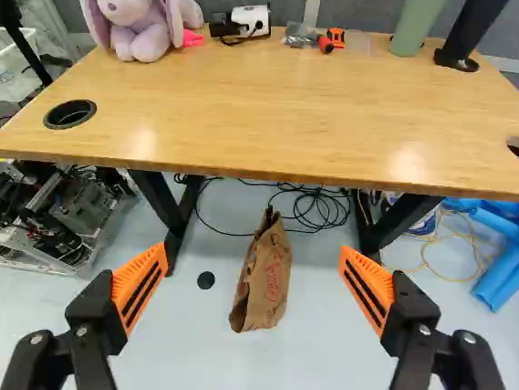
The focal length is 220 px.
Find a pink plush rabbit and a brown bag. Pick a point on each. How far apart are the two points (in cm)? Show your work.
Pink plush rabbit: pixel (132, 18), depth ~ 45.7 cm
Brown bag: pixel (264, 279), depth ~ 69.1 cm
Offset across the image ~ 69.9 cm
Depth offset = 69.1 - 45.7 = 23.4 cm
Total distance = sqrt(offset across the image**2 + depth offset**2) = sqrt(69.9**2 + 23.4**2) = 73.7 cm
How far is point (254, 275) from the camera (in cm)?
64.2
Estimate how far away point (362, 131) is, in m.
0.39
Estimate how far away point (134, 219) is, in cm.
109.1
